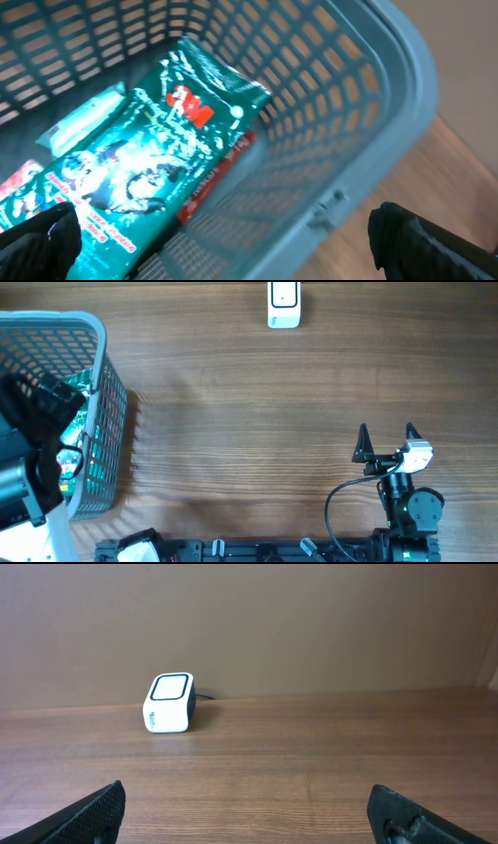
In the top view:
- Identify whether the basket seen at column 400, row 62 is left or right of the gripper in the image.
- right
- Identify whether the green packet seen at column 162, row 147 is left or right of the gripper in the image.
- left
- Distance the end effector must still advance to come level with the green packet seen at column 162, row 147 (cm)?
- ~22.3 cm
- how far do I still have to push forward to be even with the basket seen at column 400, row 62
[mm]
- ~176 mm
